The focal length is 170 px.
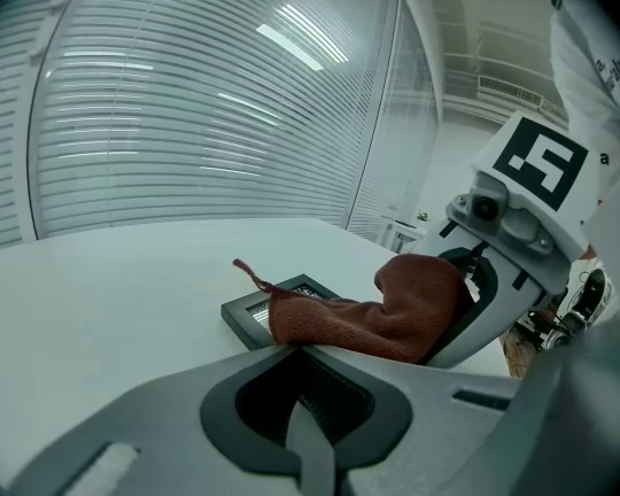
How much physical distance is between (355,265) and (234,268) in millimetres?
221

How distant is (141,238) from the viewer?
22.0 cm

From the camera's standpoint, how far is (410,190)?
163.9 centimetres

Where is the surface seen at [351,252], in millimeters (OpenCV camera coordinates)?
(99, 9, 403)

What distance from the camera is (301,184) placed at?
58.4 cm

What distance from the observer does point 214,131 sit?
0.324m

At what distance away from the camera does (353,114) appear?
60.5 cm

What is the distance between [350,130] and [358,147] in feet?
0.334

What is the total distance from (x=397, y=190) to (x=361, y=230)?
0.574 meters

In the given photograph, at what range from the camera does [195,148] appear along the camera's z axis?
1.027 ft

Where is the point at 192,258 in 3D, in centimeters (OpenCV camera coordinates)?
(-16.6, 1.3, 21.5)

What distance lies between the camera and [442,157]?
197.7 cm

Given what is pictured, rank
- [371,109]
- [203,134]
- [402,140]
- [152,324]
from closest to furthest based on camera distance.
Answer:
1. [152,324]
2. [203,134]
3. [371,109]
4. [402,140]

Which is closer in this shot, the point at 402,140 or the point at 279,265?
the point at 279,265

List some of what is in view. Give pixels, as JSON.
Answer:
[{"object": "white bench", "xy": [109, 316]}]

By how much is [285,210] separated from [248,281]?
1.354 feet

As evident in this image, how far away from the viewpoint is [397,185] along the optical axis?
4.119 ft

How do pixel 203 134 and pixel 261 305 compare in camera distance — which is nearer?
pixel 261 305
